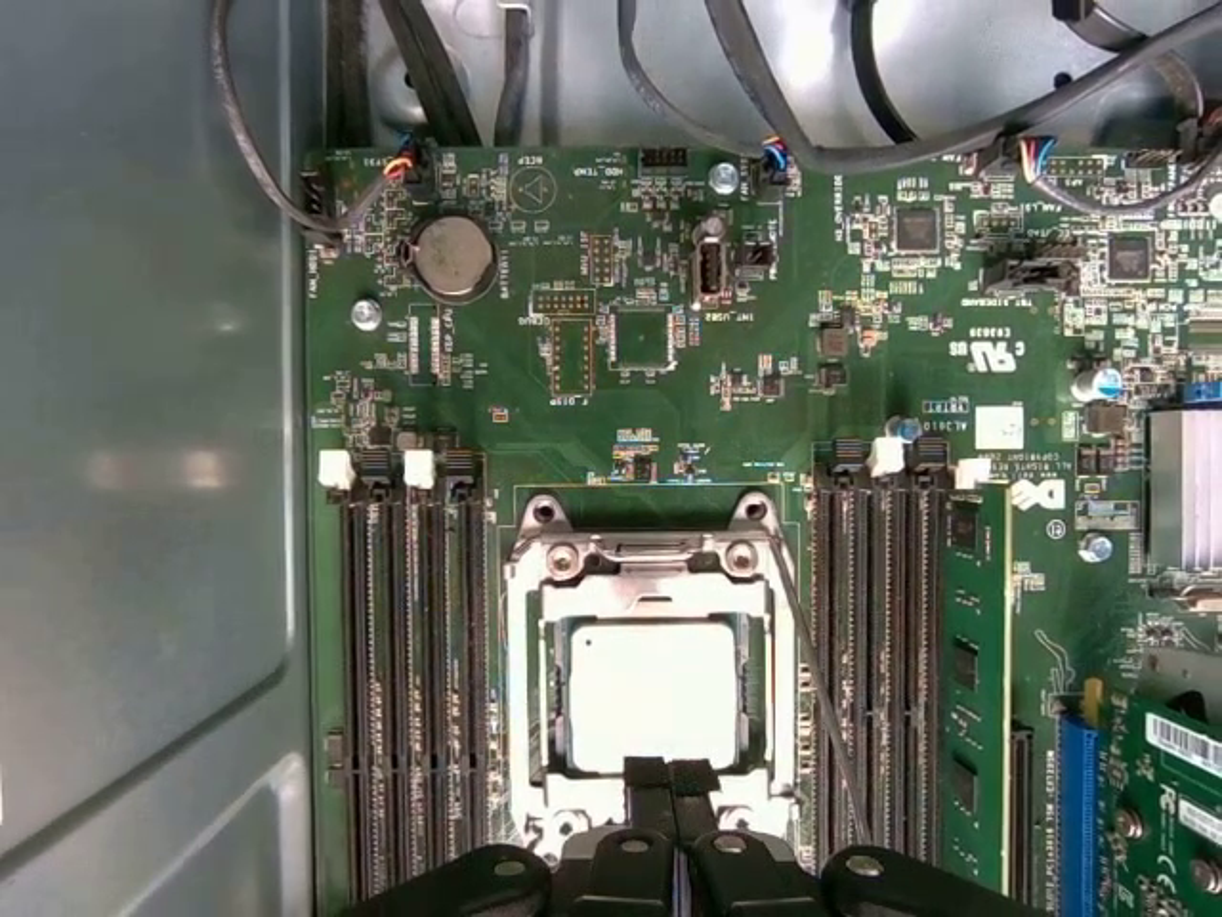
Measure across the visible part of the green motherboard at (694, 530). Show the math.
True span ≈ 22.6 cm
Edge pixels: (311, 529), (1165, 532)
Apparent span = √((1165 − 311)² + (532 − 529)²) = 854 px
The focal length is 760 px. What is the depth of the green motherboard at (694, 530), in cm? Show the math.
Depth = focal length × true span ÷ apparent span = 760 × 22.6 ÷ 854 = 20.1 cm
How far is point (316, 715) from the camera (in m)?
0.199
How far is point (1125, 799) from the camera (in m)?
0.182
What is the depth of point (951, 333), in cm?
20.1
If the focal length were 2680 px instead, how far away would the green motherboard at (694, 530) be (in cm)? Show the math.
Depth = focal length × true span ÷ apparent span = 2680 × 22.6 ÷ 854 = 70.9 cm
